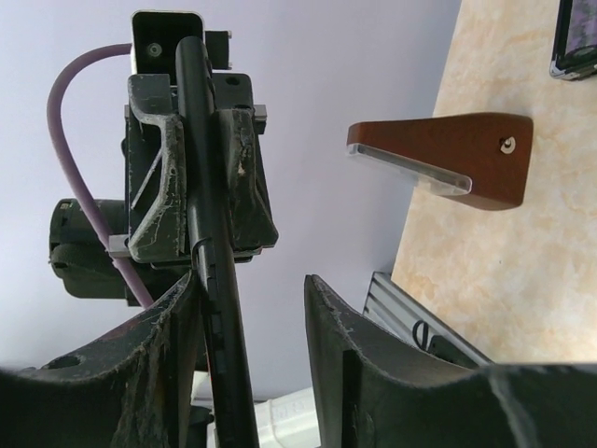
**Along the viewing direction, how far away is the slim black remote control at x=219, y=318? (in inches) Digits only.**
4.5

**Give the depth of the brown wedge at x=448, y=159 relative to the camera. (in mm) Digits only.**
458

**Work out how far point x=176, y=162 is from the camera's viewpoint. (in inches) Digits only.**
5.0

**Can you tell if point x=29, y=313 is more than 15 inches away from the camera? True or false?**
true

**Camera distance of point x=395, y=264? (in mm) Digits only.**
780

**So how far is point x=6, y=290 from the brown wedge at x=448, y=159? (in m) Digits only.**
0.676

